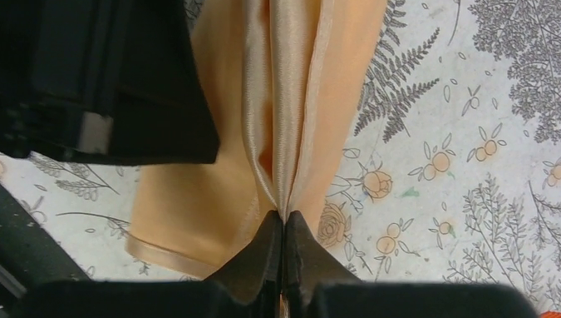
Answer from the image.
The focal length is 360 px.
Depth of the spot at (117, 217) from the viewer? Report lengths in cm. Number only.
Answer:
18.1
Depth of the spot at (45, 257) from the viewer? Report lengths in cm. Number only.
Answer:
17.8
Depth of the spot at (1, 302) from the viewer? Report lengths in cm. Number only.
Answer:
17.3
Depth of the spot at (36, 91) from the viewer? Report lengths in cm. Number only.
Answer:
7.7
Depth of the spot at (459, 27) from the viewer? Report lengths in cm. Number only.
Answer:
21.0
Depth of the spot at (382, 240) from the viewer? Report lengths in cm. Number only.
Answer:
21.6
